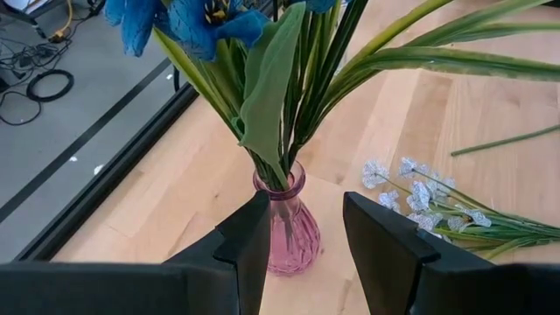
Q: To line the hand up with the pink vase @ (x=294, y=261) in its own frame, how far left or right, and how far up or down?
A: Right by 1 millimetre, down by 121 millimetres.
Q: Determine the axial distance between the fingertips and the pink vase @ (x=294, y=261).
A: 117 millimetres.
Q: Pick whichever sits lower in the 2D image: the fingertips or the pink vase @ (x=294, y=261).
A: In the 2D image, the pink vase @ (x=294, y=261) appears lower than the fingertips.
